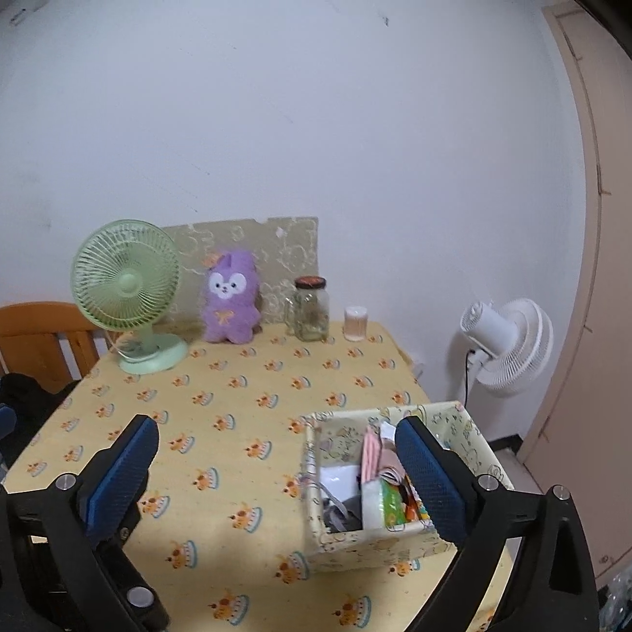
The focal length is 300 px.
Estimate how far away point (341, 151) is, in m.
0.63
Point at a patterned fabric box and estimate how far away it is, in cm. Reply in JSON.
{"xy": [375, 547], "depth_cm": 19.0}
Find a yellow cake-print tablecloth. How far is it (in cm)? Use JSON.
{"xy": [239, 403], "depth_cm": 50.6}
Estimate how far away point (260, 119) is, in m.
0.59
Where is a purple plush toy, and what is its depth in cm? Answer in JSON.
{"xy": [229, 303], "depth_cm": 68.7}
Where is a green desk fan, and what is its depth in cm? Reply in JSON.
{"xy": [125, 299], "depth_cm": 49.1}
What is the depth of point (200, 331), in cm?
78.8
